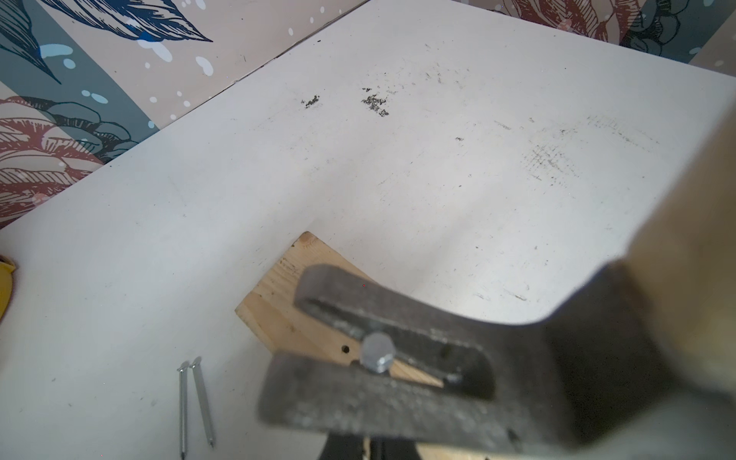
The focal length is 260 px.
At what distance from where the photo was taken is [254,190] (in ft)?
0.984

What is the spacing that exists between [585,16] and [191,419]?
2.255ft

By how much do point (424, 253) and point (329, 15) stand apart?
0.512 metres

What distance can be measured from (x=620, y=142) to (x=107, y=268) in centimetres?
55.4

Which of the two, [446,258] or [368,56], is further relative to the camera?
[368,56]

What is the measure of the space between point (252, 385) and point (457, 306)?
0.172m

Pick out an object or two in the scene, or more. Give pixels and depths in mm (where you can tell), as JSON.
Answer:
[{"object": "block", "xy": [279, 303], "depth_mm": 189}, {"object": "nail", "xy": [378, 353]}]

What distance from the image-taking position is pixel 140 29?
1.128ft

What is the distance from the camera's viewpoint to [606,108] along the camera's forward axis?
29.9 cm

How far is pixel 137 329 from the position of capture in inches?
9.18

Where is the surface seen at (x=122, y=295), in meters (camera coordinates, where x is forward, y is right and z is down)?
(0.252, -0.237, 0.065)

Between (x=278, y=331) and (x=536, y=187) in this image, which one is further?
(x=536, y=187)

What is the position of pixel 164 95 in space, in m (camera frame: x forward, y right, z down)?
(0.395, -0.308, -0.185)

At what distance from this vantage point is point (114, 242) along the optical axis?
11.25 inches

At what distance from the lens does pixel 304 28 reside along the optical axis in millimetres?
490

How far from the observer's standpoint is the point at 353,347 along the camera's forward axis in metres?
0.168

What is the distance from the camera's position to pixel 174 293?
246mm

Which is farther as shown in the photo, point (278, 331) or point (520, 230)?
point (520, 230)
